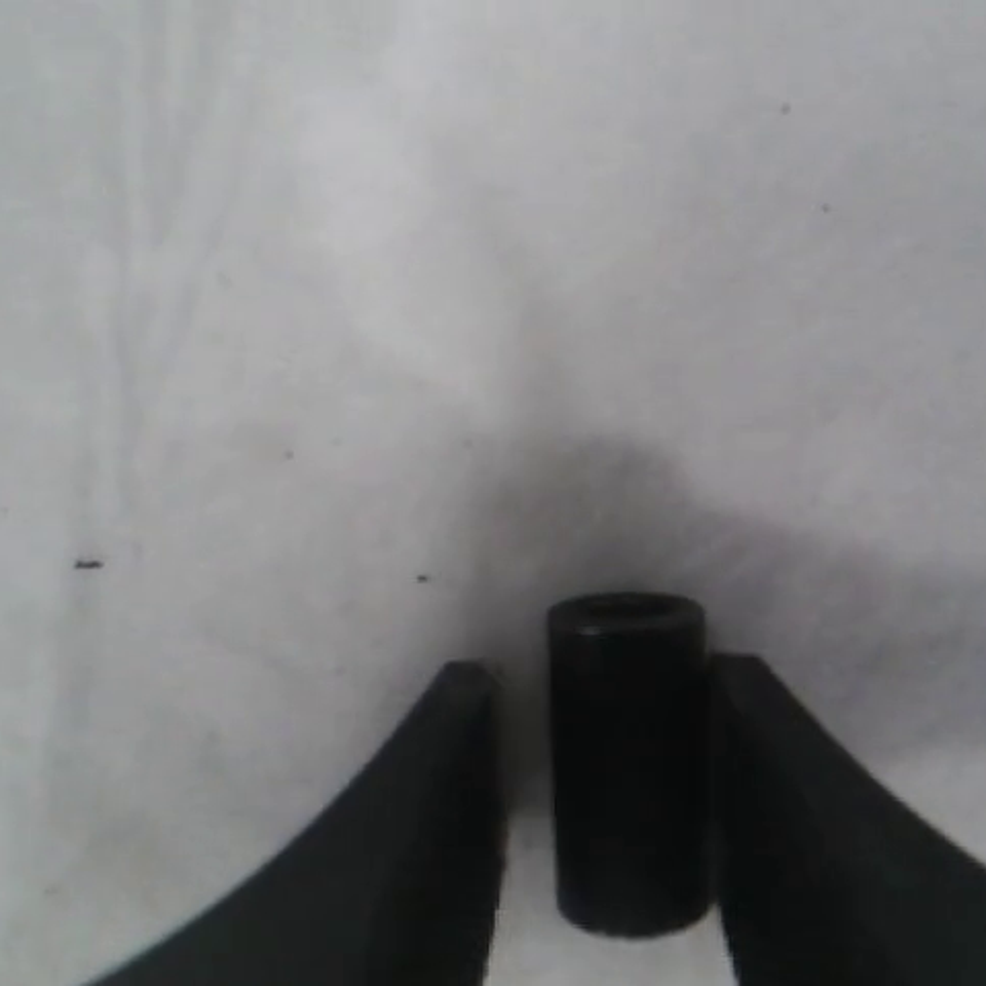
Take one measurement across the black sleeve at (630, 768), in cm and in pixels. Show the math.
Physical span: about 3.7 cm
Endpoints: (627, 592), (633, 937)
Span in pixels = sqrt((633 - 627)^2 + (937 - 592)^2) = 345 px
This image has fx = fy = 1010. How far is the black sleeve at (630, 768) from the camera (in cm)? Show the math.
Depth = focal length * physical span / span in pixels = 1010 * 3.7 / 345 = 10.8 cm
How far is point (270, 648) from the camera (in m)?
0.123
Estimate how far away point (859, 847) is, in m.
0.077
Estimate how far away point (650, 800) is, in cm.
11.0
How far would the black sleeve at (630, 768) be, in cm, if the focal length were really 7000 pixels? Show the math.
Depth = focal length * physical span / span in pixels = 7000 * 3.7 / 345 = 75.1 cm
